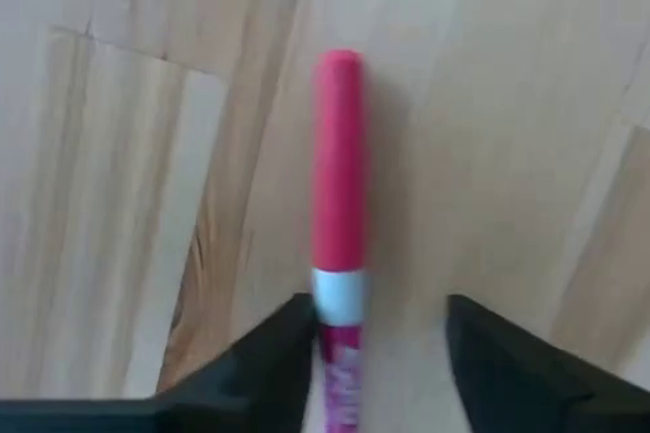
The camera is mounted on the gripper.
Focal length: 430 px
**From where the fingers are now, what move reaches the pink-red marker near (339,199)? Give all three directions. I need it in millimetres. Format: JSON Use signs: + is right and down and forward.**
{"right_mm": -11, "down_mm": -38, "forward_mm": -28}

